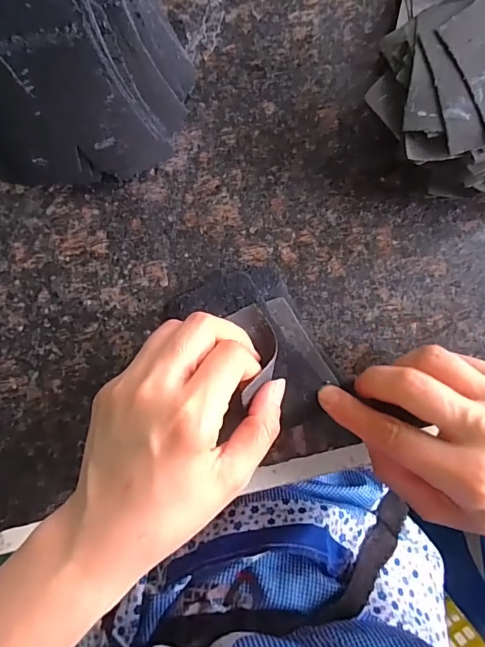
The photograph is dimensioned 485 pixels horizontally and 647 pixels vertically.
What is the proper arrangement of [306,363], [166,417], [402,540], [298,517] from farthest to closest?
[402,540]
[298,517]
[306,363]
[166,417]

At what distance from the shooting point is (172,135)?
0.933 feet

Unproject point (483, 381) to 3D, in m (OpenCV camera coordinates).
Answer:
(0.129, 0.030, 0.236)

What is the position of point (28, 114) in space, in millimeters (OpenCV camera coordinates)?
(-117, -115, 231)

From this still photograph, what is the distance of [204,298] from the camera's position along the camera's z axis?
275mm

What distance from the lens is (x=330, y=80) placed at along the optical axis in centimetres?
29.1

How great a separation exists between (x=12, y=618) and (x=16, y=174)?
237 millimetres

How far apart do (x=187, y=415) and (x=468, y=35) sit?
0.245 m

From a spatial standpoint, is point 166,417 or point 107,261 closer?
point 166,417

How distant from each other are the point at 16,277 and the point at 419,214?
10.65 inches

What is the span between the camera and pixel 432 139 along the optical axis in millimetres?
229

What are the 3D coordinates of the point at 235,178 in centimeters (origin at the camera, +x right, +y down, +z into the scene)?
(-0.5, -9.9, 28.8)

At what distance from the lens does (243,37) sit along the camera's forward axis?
0.947 feet

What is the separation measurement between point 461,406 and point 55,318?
0.789 feet

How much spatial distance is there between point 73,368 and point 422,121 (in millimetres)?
252

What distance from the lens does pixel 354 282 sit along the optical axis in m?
0.291

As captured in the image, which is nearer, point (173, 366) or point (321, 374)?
point (173, 366)

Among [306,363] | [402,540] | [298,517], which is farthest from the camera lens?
[402,540]

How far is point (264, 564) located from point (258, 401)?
0.534ft

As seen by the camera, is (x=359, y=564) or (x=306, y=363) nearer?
(x=306, y=363)

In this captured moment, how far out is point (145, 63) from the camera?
9.39 inches

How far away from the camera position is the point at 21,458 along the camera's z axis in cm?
27.8

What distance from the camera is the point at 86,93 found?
22.5 cm
